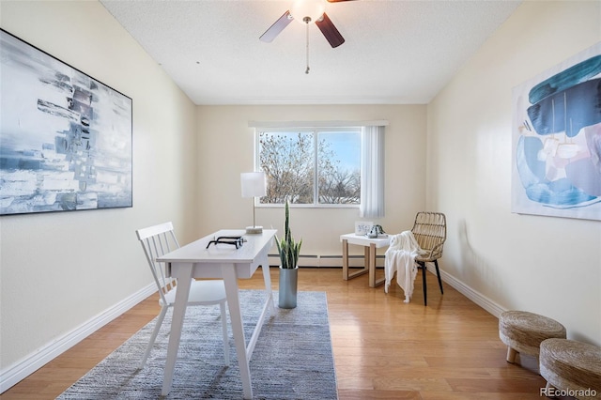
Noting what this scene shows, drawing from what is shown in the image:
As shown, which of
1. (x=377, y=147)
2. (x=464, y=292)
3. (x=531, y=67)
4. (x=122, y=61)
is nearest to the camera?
(x=531, y=67)

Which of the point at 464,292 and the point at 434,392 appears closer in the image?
the point at 434,392

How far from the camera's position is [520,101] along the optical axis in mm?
2195

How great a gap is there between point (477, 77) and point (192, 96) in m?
3.65

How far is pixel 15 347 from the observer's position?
160cm

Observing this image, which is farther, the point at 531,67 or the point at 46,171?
the point at 531,67

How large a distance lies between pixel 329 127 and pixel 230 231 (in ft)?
8.14

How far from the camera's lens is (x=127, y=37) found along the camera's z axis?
8.50 feet

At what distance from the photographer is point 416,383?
1622 millimetres

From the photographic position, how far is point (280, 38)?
2.62 metres

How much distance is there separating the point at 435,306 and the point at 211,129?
389 centimetres

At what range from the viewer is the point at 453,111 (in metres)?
3.42

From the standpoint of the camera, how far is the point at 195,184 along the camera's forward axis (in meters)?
4.34

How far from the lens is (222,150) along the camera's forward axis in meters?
4.35

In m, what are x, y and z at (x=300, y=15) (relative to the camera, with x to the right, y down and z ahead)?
(0.00, -1.32, 1.95)

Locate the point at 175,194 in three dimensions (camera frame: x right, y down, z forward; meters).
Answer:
(-1.66, -0.07, 3.63)

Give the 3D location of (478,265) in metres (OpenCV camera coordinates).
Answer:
(1.87, 0.68, 2.87)

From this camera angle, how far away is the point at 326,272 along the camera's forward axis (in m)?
4.01

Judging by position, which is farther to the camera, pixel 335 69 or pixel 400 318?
pixel 335 69

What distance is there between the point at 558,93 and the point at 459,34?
113 cm

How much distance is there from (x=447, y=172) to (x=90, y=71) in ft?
12.8

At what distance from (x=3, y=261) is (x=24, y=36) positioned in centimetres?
134

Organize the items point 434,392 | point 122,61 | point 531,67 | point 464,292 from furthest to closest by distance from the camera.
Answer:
point 464,292 > point 122,61 > point 531,67 > point 434,392
